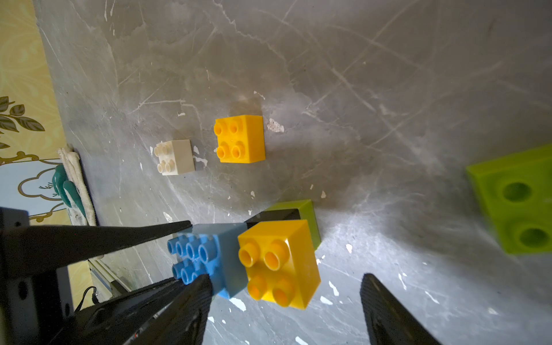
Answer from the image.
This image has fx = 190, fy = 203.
**Question:** Suppose the robot is aiming for the lime green brick at (512,180) but is positioned above the blue brick at (208,248) by mistake. To fix this, should it move left or right?
**Answer:** right

**Question:** If the yellow brick at (277,249) were pushed straight away from the lime green brick at (512,180), which way would it move from the camera's view, right or left?
**Answer:** left

